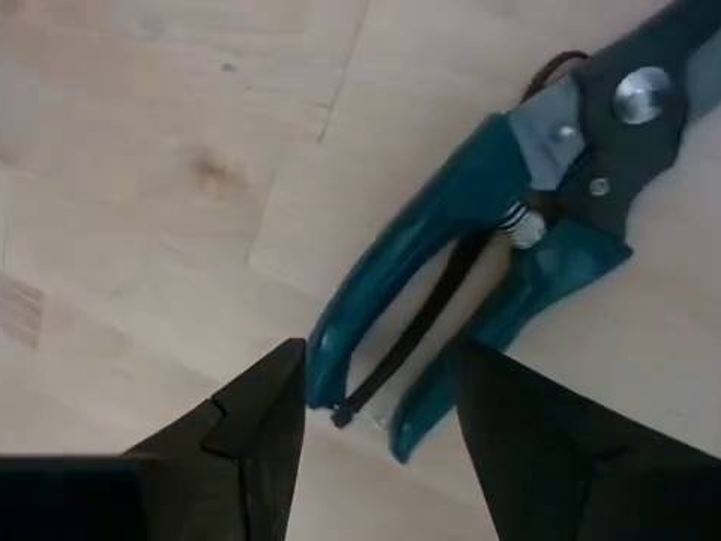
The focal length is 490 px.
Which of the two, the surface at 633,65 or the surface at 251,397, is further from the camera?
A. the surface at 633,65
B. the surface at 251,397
A. the surface at 633,65
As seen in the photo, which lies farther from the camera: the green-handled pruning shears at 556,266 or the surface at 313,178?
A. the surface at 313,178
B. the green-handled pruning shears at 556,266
A. the surface at 313,178
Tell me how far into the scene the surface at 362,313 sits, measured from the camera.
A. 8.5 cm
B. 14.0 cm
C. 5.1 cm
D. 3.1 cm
B. 14.0 cm
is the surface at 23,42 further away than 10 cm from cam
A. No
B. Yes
B. Yes
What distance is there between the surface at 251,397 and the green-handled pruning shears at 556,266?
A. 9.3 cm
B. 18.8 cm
A. 9.3 cm
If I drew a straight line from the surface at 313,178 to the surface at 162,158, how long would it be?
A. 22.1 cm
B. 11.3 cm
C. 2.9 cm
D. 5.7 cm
D. 5.7 cm
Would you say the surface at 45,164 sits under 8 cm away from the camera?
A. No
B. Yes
A. No
